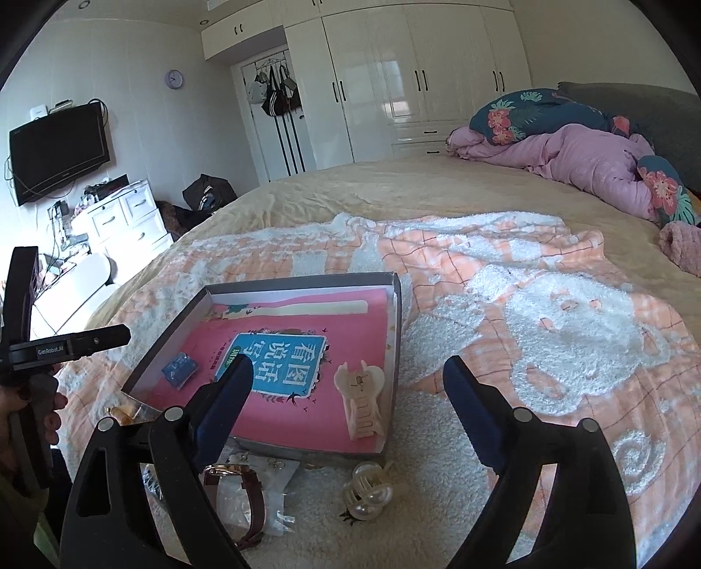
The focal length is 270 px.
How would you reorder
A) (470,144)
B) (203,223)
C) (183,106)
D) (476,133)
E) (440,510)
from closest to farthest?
(440,510) → (203,223) → (476,133) → (470,144) → (183,106)

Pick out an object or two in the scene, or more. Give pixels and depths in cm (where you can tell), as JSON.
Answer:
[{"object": "wall TV", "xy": [57, 149]}, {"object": "pink duvet", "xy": [583, 162]}, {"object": "brown-strapped watch", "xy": [253, 498], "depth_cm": 12.9}, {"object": "shallow grey box", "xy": [397, 333], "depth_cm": 24.6}, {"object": "dresser", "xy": [127, 215], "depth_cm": 116.1}, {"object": "blue packet", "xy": [178, 370], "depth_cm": 25.7}]

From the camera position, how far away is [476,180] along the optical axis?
0.846 m

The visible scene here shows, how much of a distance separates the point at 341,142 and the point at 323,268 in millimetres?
2407

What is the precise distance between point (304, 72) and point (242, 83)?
1178mm

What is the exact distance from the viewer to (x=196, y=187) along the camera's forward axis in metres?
2.031

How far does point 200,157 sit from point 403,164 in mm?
2038

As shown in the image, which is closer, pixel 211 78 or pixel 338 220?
pixel 338 220

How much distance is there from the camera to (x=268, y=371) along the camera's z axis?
27.0cm

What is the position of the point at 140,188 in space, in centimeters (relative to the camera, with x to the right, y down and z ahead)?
(-131.5, -62.5, 123.3)

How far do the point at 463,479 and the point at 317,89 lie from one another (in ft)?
9.410

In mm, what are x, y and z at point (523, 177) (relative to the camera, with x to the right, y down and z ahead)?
(708, -446, 852)

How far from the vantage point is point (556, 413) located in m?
0.153

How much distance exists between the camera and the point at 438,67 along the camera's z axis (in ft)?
5.851

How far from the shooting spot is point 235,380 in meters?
0.094

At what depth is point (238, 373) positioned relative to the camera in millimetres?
97

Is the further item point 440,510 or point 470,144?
point 470,144

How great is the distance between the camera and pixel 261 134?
2.940m
